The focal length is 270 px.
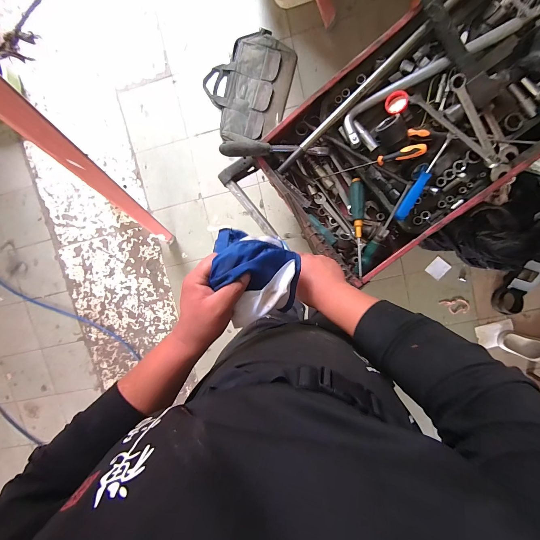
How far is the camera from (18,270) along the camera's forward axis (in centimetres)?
154.8

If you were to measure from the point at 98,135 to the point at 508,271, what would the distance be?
2.122 meters

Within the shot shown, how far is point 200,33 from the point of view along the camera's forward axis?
132.3 centimetres

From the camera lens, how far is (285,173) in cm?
63.7

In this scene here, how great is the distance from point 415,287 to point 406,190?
99.5cm

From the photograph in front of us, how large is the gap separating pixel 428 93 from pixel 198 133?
3.572 ft

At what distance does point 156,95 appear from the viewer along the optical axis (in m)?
1.378

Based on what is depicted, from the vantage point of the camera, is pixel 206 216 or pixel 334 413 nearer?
pixel 334 413

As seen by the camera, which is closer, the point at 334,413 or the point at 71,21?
the point at 334,413

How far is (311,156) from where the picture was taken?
2.060 feet

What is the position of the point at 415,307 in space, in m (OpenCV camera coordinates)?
(0.758, 0.194, 1.416)

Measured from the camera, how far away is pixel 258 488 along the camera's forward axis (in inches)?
7.46

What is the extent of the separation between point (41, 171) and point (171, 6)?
105.4cm

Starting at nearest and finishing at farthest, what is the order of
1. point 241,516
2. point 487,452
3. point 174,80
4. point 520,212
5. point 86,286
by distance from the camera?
point 241,516
point 487,452
point 520,212
point 174,80
point 86,286

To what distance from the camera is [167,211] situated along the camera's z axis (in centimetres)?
146.7

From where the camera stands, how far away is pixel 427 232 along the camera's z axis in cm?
55.9

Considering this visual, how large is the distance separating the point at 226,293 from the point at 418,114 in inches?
21.98

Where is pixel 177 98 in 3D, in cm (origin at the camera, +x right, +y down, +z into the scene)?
(-46.4, -85.6, 136.1)

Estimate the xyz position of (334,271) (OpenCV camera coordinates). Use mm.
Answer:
(120, 3, 510)

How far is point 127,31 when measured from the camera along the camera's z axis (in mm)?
1366

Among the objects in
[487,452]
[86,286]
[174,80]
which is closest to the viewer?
[487,452]

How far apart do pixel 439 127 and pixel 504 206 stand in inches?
36.95

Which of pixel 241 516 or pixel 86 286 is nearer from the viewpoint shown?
pixel 241 516
